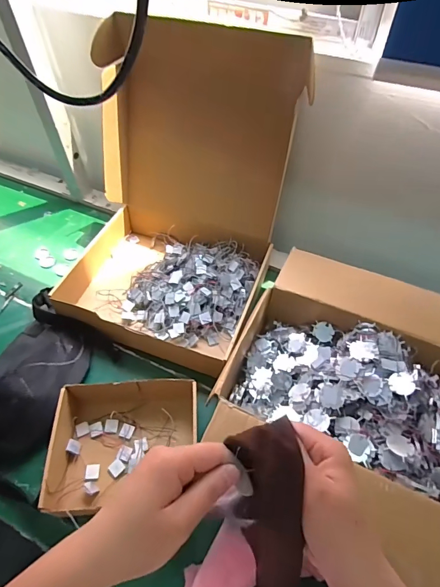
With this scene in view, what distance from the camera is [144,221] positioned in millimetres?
884

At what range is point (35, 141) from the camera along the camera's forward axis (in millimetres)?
1382

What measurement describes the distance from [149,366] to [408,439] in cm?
42.9

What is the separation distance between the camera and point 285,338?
606 millimetres

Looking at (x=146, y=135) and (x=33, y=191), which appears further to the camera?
(x=33, y=191)

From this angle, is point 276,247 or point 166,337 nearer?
point 166,337

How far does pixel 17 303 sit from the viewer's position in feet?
2.54

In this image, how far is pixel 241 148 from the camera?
0.79 m

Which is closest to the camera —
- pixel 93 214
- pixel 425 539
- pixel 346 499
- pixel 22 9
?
pixel 346 499

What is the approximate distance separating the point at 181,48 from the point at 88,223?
1.517 feet

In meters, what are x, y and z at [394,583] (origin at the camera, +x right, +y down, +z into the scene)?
(0.118, 0.197, 0.251)

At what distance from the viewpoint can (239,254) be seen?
78.6 centimetres

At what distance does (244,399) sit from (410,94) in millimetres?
533

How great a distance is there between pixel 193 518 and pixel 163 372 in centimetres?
45.0

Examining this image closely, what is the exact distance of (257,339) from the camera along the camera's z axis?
2.025ft

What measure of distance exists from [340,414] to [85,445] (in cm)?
40.5

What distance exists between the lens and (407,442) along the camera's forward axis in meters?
0.48

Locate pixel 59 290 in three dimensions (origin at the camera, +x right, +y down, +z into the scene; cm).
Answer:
(-30.1, -0.6, 69.1)

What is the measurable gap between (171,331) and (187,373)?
9.3cm

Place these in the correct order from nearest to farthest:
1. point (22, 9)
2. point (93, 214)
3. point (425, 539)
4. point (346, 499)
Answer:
point (346, 499), point (425, 539), point (22, 9), point (93, 214)

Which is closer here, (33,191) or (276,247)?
(276,247)

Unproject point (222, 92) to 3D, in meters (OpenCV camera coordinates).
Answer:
(0.005, -0.396, 0.729)

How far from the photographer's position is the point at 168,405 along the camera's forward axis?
0.60 m
